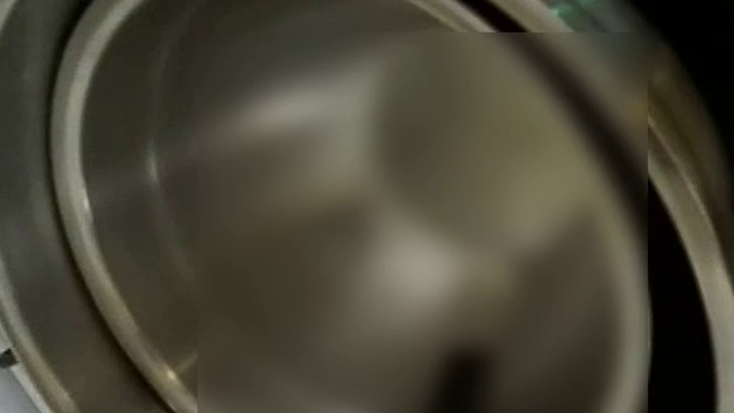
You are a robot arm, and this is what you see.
Query: How much farther from the camera is the silver bowl at 352,227 than the surface at 17,69?
Result: About 0.053 meters
Query: The surface at 116,357 nearer to the lens than the surface at 634,64? (yes/no)
Result: No
Query: Give the depth of the surface at 107,188 relative to the camera.
Result: About 0.322 meters
Query: What's the camera's distance to the surface at 724,224?
Result: About 0.211 meters
Query: Guess how far the surface at 131,367 is from the lens.
Result: About 0.333 meters
Query: What is the distance between the camera and the surface at 139,26?
Result: About 0.287 meters
Query: How far do you reckon the silver bowl at 352,227 is from the surface at 107,188?
Result: About 0.072 meters
Query: Distance from the surface at 131,367 to the surface at 724,224?
Result: About 0.195 meters
